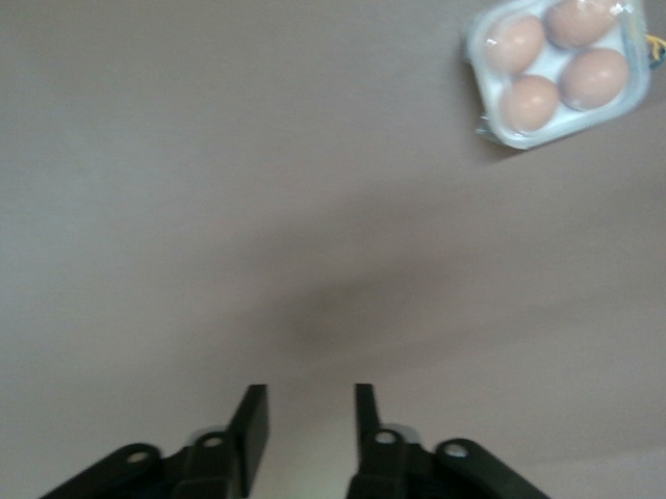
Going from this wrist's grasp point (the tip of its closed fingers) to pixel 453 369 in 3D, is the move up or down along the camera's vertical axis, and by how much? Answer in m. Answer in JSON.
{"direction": "down", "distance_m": 0.058}

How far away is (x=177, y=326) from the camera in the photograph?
1.501 feet

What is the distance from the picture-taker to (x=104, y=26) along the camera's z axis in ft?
1.181

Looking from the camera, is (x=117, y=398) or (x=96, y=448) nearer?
(x=117, y=398)

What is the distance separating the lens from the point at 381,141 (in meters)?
0.355

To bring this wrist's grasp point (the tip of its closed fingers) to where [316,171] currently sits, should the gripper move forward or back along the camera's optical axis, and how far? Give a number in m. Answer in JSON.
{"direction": "forward", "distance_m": 0.209}

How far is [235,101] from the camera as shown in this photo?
14.33 inches

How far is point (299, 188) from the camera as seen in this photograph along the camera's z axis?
38.2 cm

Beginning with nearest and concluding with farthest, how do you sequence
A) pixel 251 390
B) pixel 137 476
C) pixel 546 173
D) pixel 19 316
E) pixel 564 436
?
pixel 137 476 → pixel 251 390 → pixel 546 173 → pixel 564 436 → pixel 19 316

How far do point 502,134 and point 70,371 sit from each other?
0.562 m

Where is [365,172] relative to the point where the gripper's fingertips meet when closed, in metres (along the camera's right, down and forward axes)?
(0.037, -0.137, 0.202)

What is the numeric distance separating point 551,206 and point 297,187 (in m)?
0.227

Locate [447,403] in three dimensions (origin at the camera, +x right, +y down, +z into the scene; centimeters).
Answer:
(12.1, 16.2, 43.3)

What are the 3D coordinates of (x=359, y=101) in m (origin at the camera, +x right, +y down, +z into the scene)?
(0.020, -0.132, 0.347)

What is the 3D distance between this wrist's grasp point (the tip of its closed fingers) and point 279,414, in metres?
0.342

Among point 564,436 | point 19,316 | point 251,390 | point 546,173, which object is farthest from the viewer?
point 19,316

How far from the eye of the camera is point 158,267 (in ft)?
1.429

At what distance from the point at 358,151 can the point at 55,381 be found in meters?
0.488

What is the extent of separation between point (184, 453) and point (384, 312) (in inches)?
12.06

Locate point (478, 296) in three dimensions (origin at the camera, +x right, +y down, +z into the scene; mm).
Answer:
(137, 41, 388)

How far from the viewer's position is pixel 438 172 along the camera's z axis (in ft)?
1.168

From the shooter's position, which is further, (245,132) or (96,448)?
(96,448)

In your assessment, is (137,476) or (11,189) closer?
(137,476)

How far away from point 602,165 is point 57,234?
54.2 cm

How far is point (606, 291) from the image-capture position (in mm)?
367

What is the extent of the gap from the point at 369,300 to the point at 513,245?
14.5cm

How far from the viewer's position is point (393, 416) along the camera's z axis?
450 mm
